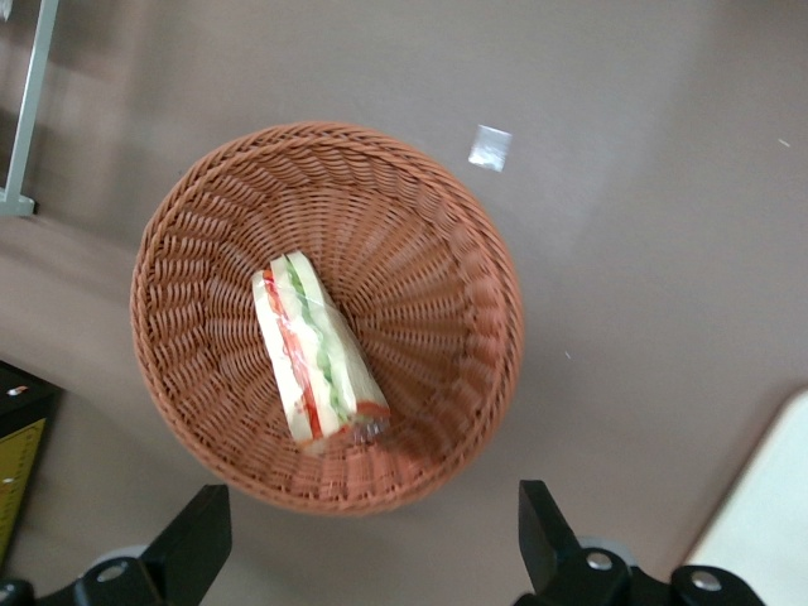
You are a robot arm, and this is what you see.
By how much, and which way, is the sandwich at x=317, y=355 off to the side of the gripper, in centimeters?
Left by 4.6 centimeters.

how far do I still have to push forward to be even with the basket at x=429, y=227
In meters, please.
0.237 meters.

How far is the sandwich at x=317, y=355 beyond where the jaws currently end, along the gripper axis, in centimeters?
15.9 centimeters.

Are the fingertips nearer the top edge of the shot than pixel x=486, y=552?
Yes.

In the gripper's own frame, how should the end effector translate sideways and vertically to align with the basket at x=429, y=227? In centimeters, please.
Right by 3.1 centimeters, up by 7.9 centimeters.

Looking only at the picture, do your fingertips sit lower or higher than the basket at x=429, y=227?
Lower.

